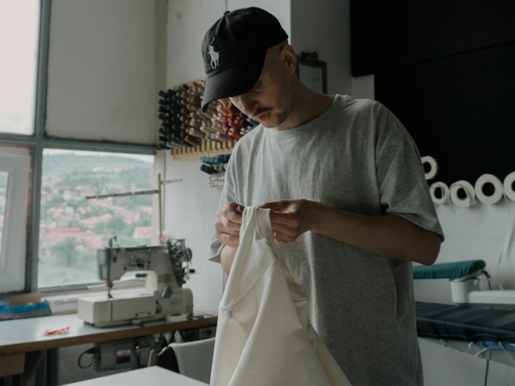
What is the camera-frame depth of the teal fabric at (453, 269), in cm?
262.5
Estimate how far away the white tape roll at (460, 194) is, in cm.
282.3
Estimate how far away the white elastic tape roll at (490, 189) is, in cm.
272.1
